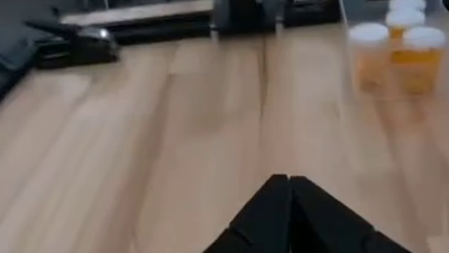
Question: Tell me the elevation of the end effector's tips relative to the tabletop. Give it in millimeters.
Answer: 212 millimeters

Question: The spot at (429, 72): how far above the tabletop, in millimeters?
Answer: 39 millimeters

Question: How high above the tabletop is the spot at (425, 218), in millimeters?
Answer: 0 millimeters

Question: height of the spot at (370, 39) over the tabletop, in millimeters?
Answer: 74 millimeters

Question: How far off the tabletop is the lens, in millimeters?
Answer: 293 millimeters

